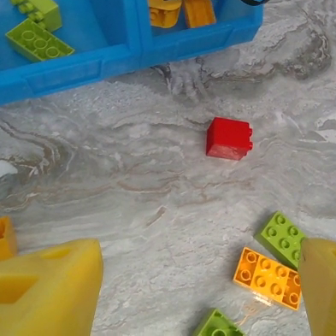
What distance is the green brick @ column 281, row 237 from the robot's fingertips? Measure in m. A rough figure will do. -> 0.25 meters
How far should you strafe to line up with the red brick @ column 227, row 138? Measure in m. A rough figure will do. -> right 0.03 meters
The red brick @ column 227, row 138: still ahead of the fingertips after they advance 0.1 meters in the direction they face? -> yes
